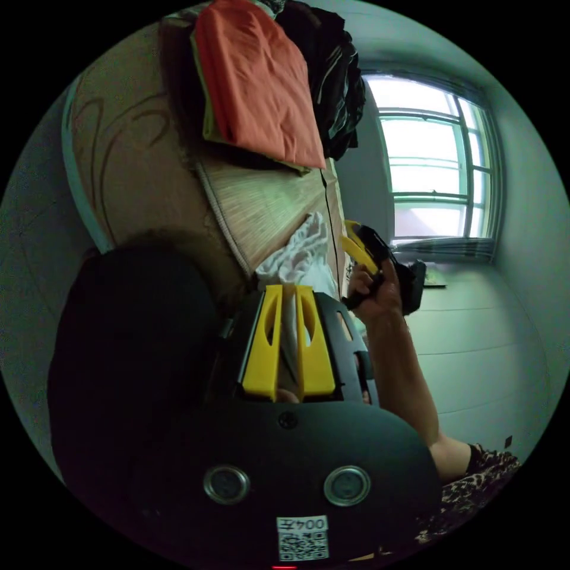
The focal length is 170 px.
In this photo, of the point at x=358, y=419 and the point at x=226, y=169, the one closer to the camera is the point at x=358, y=419.
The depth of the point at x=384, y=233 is 2462 mm.
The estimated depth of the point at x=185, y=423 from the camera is 41 mm.
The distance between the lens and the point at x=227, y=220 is 183 mm.
